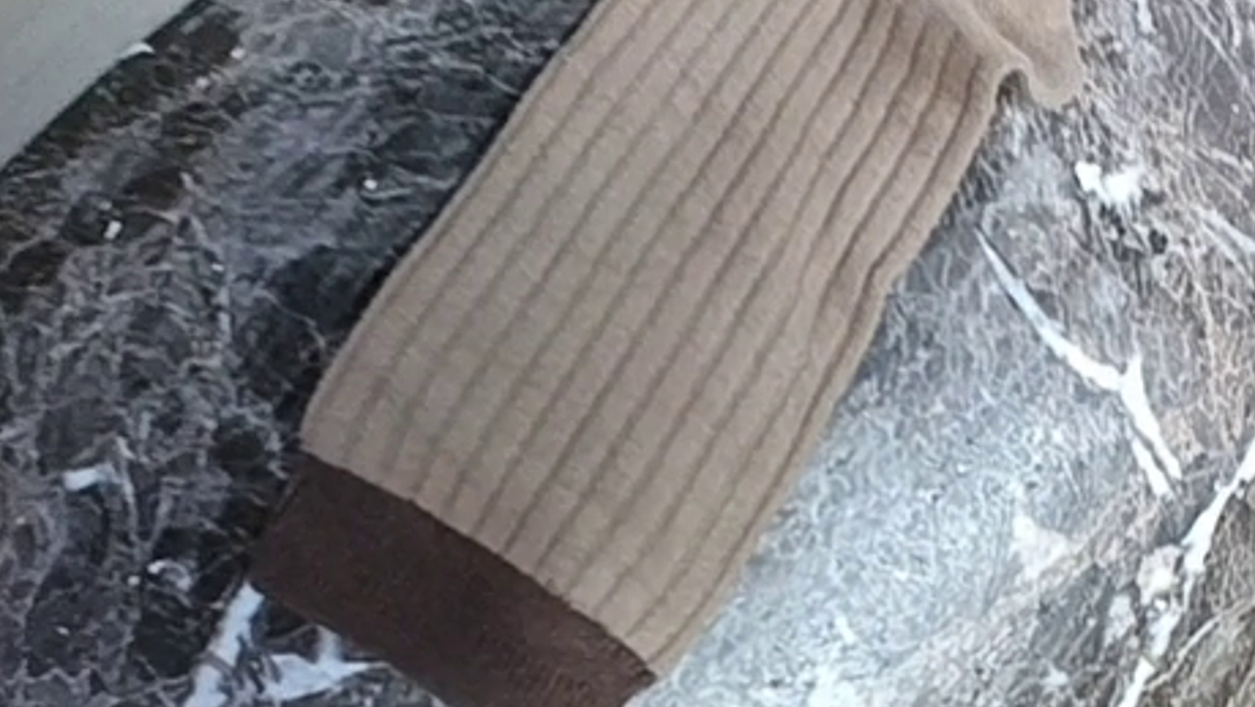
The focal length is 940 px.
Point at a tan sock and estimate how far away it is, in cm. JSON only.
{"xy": [582, 391], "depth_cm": 16.4}
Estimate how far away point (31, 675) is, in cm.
14.7
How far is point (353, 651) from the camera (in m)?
0.159
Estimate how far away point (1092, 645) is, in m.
0.185
